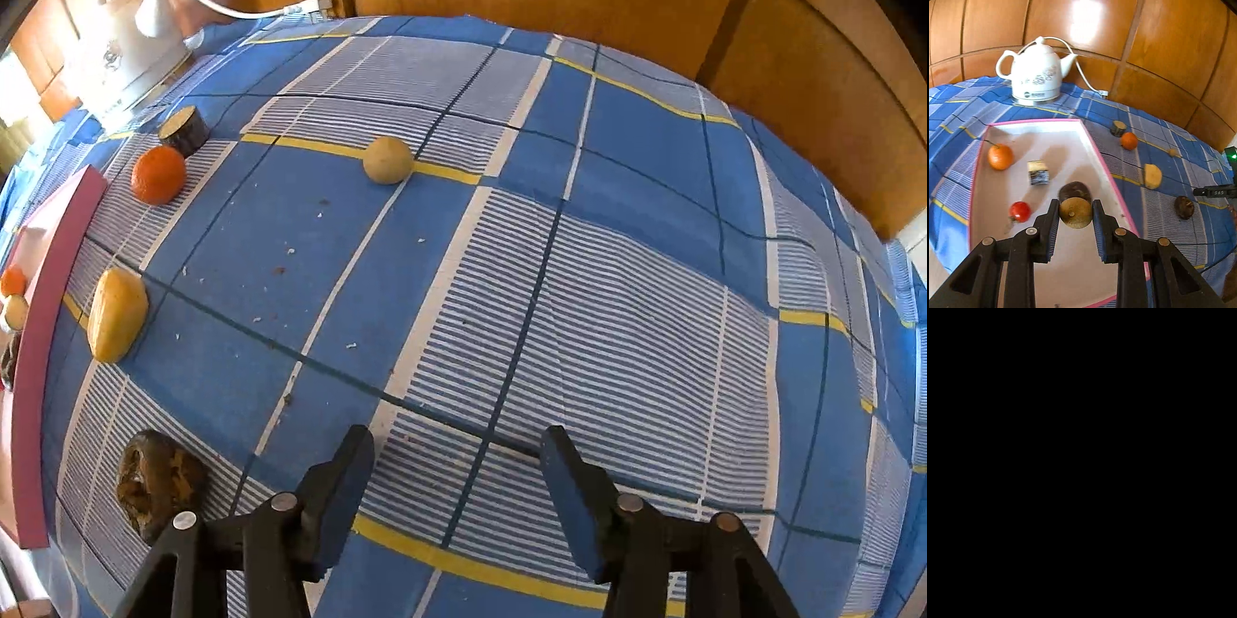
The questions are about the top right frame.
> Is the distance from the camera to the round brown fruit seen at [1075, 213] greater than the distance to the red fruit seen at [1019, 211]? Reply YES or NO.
NO.
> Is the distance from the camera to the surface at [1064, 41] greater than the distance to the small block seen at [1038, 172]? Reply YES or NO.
YES.
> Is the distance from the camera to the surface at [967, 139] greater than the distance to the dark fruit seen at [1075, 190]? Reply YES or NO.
YES.
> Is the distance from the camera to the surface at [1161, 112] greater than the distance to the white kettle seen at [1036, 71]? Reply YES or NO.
YES.
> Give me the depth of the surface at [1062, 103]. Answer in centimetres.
41.0 cm.
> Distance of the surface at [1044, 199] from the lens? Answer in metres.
0.184 m.
